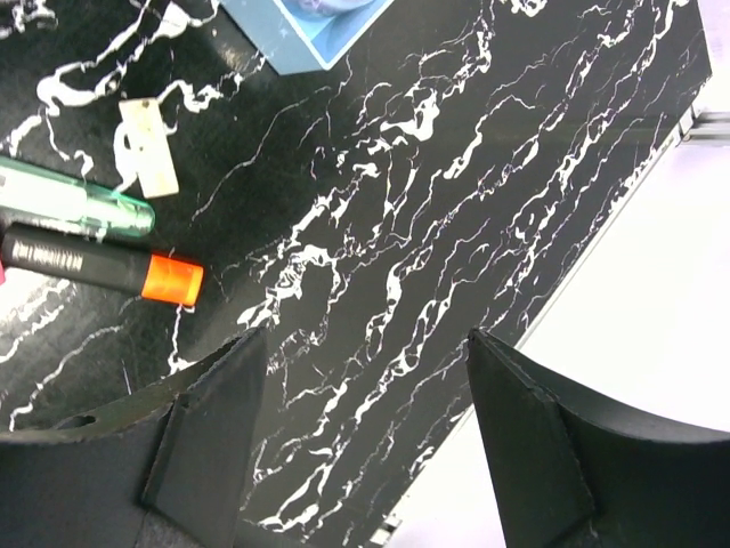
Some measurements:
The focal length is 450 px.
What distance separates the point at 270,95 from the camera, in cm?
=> 29.6 centimetres.
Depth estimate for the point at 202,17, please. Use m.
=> 0.265 metres.
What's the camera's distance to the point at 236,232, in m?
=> 0.310 metres.
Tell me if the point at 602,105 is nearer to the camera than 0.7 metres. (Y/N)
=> Y.
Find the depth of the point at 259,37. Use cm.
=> 26.7 centimetres.
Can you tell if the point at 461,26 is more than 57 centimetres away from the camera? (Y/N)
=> N.
